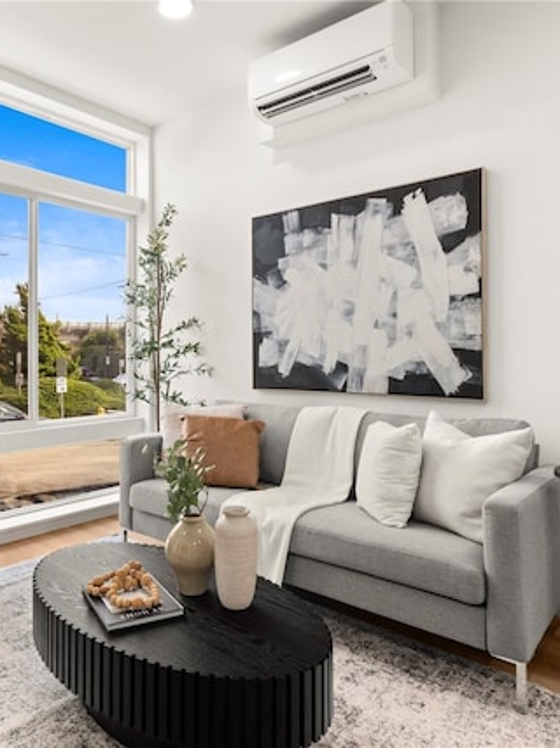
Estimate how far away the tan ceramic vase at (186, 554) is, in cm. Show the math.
Opposite edges: (191, 512), (191, 596)
Actual size ~ 25.5 cm
Size in pixels = 596 - 512 = 84 px
Focal length ~ 580 px
Depth = focal length * actual size / size in pixels = 580 * 25.5 / 84 = 176.1 cm
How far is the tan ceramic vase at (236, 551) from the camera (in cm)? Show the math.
Opposite edges: (236, 504), (236, 611)
Actual size ~ 30.9 cm
Size in pixels = 611 - 504 = 107 px
Depth = focal length * actual size / size in pixels = 580 * 30.9 / 107 = 167.5 cm
